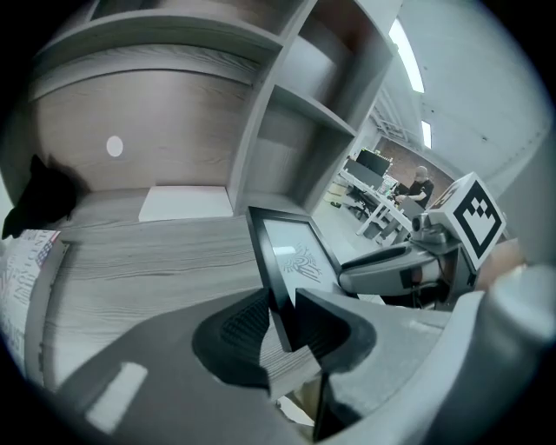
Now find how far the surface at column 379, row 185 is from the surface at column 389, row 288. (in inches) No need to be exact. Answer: 91 in
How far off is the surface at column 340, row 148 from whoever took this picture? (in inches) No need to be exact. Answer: 12 in
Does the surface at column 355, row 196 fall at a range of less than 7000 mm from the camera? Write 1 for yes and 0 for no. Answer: 1
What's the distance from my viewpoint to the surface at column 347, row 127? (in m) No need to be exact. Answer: 0.25 m
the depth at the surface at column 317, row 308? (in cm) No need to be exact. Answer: 8 cm
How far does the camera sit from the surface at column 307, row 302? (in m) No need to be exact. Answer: 0.09 m
